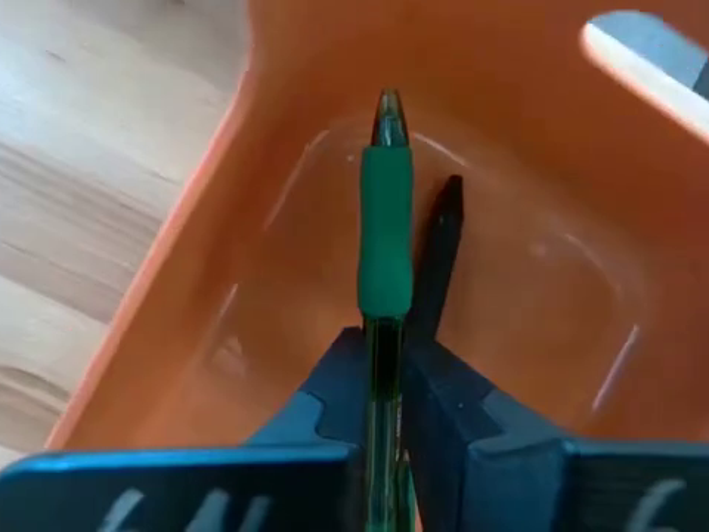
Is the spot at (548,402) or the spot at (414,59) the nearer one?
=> The spot at (414,59) sits closer.
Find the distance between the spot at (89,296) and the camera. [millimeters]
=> Around 133 millimetres.
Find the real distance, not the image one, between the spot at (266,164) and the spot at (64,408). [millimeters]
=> ~91 millimetres
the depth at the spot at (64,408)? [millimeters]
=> Looks like 134 millimetres.
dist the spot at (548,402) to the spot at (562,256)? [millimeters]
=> Just about 46 millimetres.
